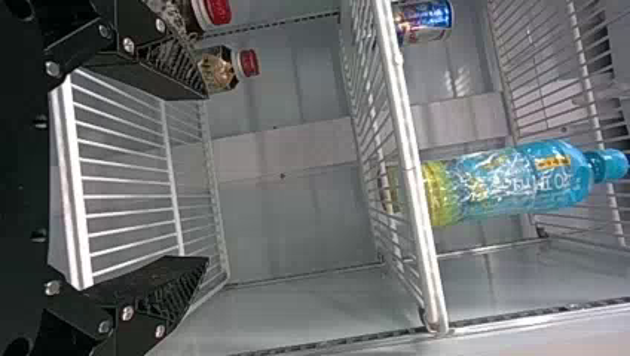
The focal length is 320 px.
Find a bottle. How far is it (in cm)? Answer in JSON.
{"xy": [537, 177], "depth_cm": 28.8}
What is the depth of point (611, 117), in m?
0.57
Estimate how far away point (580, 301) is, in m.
0.30
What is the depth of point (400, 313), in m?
0.34
